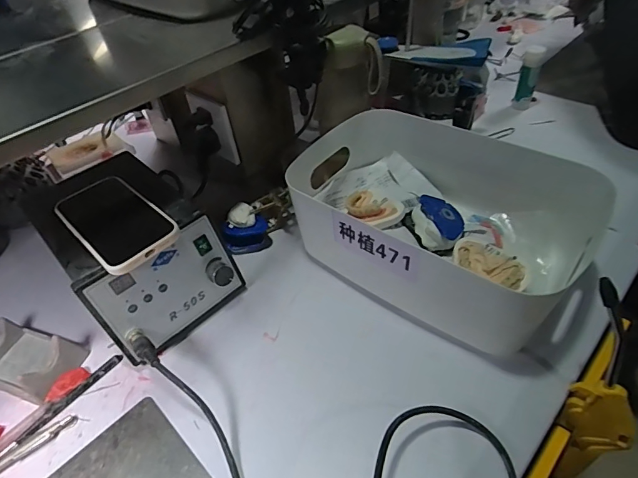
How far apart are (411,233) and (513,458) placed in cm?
24.5

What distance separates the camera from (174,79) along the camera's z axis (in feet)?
1.271

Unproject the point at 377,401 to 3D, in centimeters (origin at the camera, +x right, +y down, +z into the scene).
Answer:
(5.4, 15.0, 37.6)

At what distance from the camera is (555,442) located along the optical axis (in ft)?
1.297

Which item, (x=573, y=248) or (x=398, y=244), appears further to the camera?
(x=573, y=248)

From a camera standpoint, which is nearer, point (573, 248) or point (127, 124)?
point (573, 248)

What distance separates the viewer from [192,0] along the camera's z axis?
0.450 metres

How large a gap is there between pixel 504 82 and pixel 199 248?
0.663 m

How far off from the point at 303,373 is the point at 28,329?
1.061 ft

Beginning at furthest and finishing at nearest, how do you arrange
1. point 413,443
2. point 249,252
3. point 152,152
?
point 152,152 → point 249,252 → point 413,443

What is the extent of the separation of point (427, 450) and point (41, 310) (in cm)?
46.8

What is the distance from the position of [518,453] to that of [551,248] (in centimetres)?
22.5

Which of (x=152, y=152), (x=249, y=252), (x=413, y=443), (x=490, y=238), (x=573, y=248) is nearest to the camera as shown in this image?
(x=413, y=443)

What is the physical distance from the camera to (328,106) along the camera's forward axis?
2.157 ft

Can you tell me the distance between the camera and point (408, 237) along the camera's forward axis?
485mm

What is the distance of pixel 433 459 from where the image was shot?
34.3 centimetres

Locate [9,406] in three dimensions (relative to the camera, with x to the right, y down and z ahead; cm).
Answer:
(-31.4, 16.9, 41.3)

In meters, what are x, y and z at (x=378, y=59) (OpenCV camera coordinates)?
(0.075, -0.224, 0.510)

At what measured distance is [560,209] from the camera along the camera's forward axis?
448mm

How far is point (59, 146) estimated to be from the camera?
28.96 inches

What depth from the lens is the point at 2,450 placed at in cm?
37.6

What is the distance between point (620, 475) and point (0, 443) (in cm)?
139.0

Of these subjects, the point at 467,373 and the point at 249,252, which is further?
the point at 249,252
